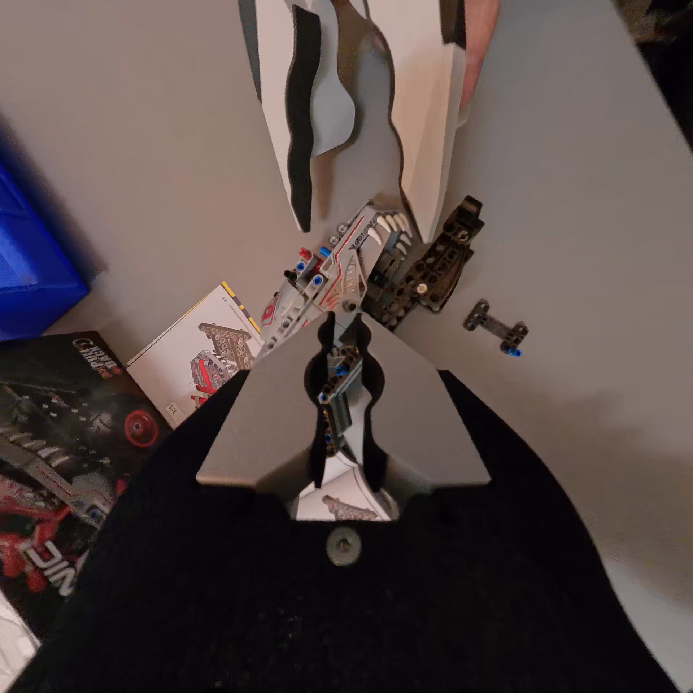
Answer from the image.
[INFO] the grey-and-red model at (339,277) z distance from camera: 6.4 inches
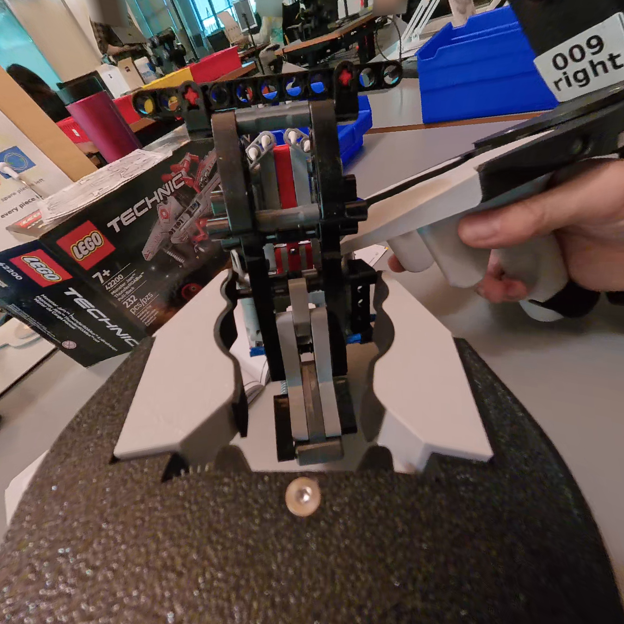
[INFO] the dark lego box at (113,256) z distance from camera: 9.7 inches
